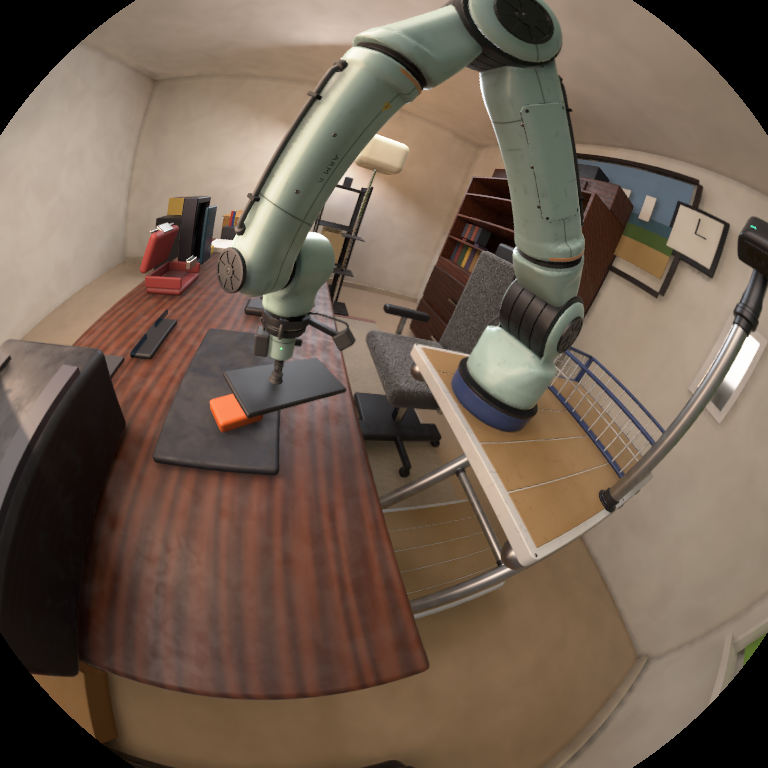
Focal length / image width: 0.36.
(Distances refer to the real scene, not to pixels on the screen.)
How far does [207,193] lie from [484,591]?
463.1 centimetres

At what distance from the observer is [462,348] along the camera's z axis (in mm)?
1493

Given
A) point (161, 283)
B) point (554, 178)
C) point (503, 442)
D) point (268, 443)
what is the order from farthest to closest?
1. point (161, 283)
2. point (268, 443)
3. point (503, 442)
4. point (554, 178)

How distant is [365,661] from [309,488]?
12.98 inches

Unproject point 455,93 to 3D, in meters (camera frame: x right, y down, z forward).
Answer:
(0.706, -2.870, 1.560)

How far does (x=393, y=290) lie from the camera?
4.14 m

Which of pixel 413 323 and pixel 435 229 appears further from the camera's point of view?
pixel 435 229

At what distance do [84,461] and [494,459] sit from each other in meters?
0.64

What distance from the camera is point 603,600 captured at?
1.01 m

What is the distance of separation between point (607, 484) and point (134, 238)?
16.524 feet

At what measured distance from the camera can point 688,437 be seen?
88.1 centimetres

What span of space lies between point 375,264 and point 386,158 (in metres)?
1.90

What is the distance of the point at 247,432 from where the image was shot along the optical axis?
0.51 metres

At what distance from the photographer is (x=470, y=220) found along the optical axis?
238.5cm

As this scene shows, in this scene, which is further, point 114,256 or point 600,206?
point 114,256

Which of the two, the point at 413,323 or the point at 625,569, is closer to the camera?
the point at 625,569

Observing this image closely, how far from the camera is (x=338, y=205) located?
310.9 centimetres

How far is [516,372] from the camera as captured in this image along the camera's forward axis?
389 millimetres

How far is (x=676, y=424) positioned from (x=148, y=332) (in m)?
1.25

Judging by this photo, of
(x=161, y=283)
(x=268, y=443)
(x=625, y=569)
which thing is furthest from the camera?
(x=625, y=569)

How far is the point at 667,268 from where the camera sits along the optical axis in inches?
39.38

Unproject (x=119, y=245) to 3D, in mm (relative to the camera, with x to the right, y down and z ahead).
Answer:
(-3743, -1960, 2242)

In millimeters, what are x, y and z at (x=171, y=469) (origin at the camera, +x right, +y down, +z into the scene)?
(-397, 160, 391)
